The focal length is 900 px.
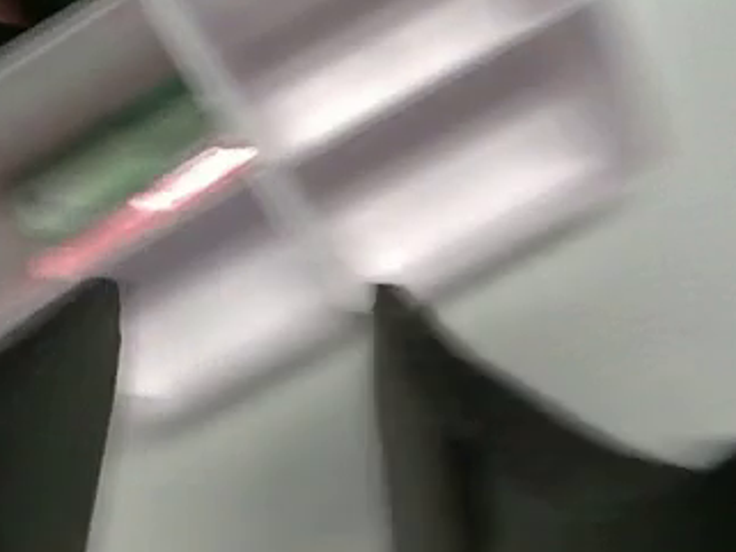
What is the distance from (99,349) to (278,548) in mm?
220

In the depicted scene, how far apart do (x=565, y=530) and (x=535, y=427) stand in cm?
4.2

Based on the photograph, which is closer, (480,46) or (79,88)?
(79,88)

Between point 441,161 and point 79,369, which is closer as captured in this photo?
point 79,369

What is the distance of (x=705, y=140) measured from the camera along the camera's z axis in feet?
1.02

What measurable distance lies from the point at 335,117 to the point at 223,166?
0.140 feet

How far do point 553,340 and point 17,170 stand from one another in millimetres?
194

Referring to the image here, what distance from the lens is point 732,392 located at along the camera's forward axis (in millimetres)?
320

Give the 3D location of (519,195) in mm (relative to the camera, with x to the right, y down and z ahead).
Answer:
(51, -28, 313)

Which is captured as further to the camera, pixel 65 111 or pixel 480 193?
pixel 480 193

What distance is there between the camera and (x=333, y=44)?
1.004 ft

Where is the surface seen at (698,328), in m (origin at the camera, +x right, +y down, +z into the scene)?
(0.110, 0.017, 0.318)

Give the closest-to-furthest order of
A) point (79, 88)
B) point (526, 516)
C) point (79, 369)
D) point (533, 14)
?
point (526, 516) < point (79, 369) < point (79, 88) < point (533, 14)

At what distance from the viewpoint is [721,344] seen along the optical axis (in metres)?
0.32

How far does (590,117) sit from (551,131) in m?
0.01

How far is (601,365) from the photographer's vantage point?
0.32 metres

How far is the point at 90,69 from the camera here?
237mm

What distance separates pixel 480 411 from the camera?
9.3cm

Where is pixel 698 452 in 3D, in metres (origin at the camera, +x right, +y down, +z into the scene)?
(0.111, 0.059, 0.323)

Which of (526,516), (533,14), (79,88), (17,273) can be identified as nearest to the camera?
(526,516)

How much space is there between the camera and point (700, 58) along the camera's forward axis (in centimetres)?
30.9

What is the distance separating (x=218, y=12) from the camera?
240 millimetres

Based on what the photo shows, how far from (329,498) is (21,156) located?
0.525ft
